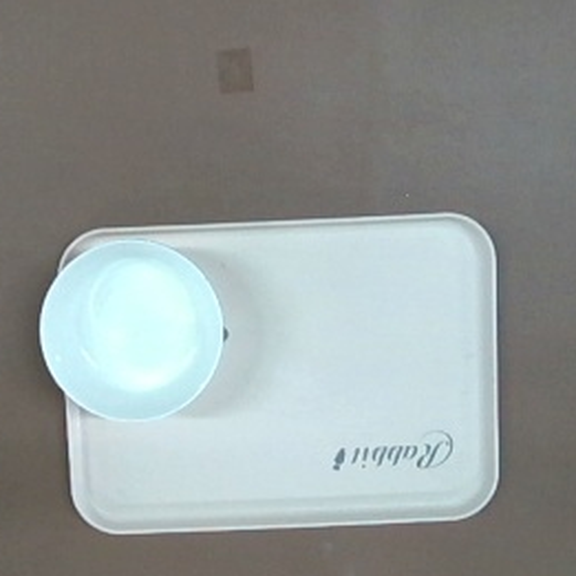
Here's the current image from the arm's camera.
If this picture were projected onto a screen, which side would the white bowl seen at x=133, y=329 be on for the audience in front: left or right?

left

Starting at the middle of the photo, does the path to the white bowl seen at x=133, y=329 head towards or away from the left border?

towards

